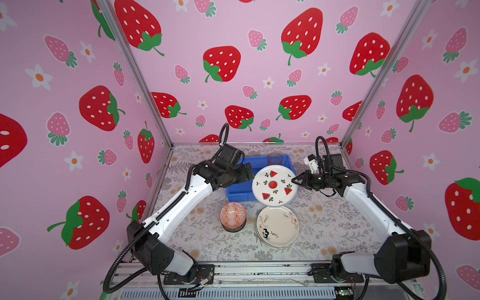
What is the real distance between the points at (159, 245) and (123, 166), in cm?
58.9
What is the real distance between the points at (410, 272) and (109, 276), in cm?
64.9
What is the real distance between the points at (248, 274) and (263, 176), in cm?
42.3
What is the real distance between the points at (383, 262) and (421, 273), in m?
0.08
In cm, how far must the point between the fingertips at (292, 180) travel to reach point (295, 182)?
2.9
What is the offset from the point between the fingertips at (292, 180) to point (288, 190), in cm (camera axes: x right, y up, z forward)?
-2.2, -4.2, -2.1
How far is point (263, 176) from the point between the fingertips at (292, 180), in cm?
13.6
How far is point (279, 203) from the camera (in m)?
0.78
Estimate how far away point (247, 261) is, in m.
0.79
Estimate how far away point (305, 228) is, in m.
0.88
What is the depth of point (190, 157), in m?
1.17
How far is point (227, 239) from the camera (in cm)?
85.1
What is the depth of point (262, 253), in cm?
81.1
